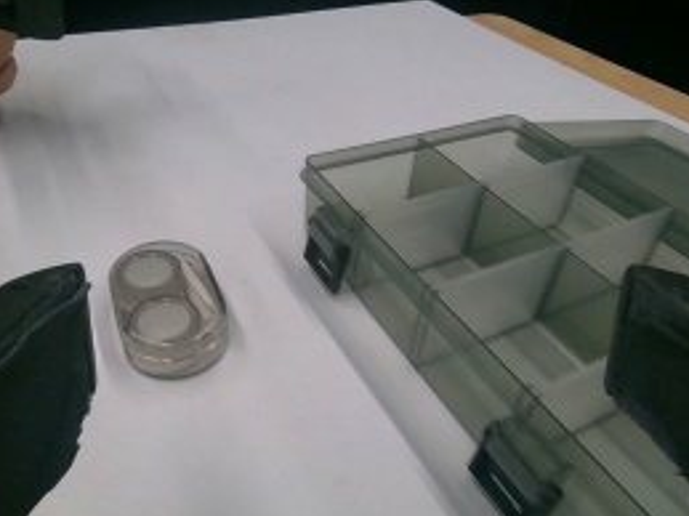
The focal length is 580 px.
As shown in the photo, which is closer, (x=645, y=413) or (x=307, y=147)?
(x=645, y=413)

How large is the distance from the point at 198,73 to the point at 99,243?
8.29 inches

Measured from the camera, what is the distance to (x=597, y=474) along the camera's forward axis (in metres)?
0.152

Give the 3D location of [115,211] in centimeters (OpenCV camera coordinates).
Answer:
(-11.7, -2.4, 28.8)

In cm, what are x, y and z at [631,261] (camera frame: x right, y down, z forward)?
(12.7, 0.2, 26.6)

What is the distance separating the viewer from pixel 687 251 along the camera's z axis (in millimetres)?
256

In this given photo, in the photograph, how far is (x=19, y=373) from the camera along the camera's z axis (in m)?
0.064

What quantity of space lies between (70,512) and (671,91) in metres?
0.555

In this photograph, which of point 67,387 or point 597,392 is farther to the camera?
point 597,392

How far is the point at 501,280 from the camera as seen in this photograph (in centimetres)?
21.6

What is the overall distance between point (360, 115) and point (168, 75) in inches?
5.84

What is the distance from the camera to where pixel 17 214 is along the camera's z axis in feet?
0.914

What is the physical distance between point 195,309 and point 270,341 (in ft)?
0.108

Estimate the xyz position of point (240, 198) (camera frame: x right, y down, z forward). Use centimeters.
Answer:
(-5.6, -3.2, 30.8)

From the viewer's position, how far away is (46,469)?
2.84 inches

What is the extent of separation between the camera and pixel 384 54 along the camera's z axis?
491 millimetres

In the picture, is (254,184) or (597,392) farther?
(254,184)

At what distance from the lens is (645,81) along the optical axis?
53.5 cm

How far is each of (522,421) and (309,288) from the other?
11.5 centimetres

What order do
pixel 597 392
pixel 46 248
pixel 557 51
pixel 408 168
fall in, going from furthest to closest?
pixel 557 51 → pixel 408 168 → pixel 46 248 → pixel 597 392

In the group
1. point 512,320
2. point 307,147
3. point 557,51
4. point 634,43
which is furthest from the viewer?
point 634,43

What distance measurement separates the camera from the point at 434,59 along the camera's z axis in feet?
1.606

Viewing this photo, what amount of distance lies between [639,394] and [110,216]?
259 millimetres
